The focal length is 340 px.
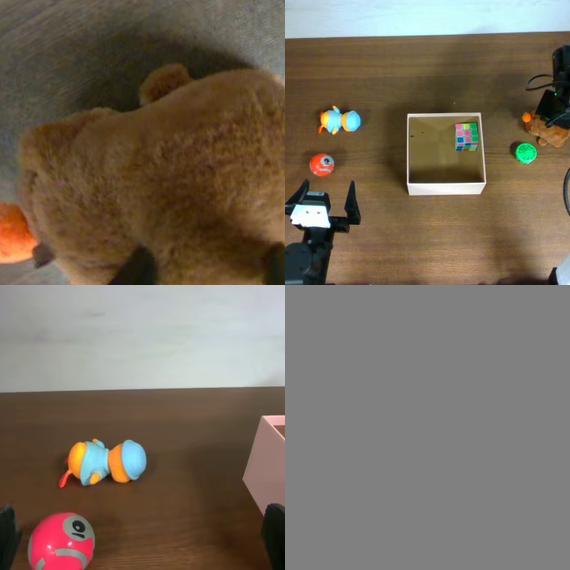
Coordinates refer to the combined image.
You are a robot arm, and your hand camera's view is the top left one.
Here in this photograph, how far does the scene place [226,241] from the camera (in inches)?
3.10

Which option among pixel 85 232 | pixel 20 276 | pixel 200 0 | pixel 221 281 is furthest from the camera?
pixel 20 276

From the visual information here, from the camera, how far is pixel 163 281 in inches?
3.14

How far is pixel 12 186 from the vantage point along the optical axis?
170 mm

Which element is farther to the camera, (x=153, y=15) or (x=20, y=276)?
(x=20, y=276)

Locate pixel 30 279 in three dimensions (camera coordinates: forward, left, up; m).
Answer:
(0.182, 0.055, -0.068)

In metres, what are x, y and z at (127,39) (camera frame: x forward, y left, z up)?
(0.149, 0.006, 0.046)

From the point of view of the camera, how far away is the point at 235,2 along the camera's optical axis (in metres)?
0.14

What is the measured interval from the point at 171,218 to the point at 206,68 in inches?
3.43

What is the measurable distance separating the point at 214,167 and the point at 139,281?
0.03 metres

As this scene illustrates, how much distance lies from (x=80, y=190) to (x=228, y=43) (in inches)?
3.66

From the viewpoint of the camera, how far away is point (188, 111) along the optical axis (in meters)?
0.09

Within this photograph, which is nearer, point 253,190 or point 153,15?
point 253,190

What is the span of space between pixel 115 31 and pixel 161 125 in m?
0.08

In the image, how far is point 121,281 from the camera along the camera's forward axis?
0.07 metres

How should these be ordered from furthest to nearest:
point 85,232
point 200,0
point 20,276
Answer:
1. point 20,276
2. point 200,0
3. point 85,232

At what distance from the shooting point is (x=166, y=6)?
0.474 ft

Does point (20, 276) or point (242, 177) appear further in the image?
point (20, 276)

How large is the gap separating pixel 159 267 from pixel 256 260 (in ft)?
0.08

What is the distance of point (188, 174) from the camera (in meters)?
0.08

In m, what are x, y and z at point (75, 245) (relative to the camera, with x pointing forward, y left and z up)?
(0.103, 0.019, -0.030)

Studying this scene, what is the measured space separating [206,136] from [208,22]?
8.2 centimetres

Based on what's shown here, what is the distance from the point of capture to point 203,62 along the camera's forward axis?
0.15 meters
